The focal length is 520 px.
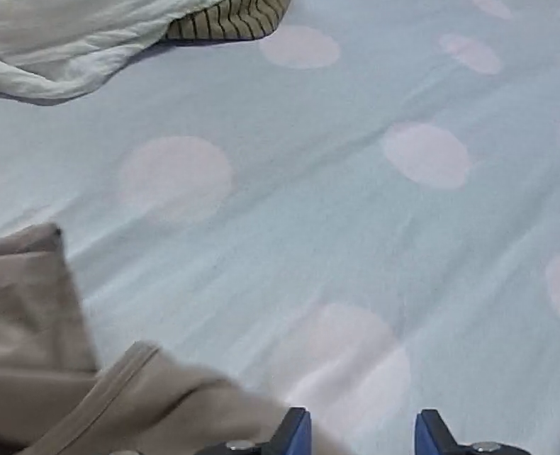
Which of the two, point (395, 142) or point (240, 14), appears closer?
point (395, 142)

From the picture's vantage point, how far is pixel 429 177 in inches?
13.76

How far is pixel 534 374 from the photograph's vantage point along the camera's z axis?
0.259 m

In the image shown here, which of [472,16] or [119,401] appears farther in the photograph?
[472,16]

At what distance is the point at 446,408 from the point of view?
0.786 feet

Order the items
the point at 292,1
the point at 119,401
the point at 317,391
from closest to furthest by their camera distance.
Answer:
the point at 119,401 → the point at 317,391 → the point at 292,1

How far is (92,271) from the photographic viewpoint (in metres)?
0.261

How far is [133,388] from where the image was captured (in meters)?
0.192

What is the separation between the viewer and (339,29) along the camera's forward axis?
0.466 m

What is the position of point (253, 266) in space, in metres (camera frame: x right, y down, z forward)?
(-0.014, 0.020, 0.278)

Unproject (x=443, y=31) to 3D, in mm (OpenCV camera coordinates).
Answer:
(160, -207, 511)

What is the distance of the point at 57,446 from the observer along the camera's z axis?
0.179 metres

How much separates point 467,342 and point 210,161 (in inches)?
7.20

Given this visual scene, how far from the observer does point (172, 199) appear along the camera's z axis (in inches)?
11.82

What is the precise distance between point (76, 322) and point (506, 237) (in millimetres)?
260

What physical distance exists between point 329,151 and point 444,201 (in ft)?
0.266

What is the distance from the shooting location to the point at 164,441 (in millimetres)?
190

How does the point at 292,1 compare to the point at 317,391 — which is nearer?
the point at 317,391

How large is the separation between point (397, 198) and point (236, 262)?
114 mm

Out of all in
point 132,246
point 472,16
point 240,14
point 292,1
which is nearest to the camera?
point 132,246

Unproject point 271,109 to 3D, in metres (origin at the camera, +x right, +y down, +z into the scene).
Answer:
(-0.007, -0.082, 0.368)

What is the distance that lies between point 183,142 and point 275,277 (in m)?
0.114
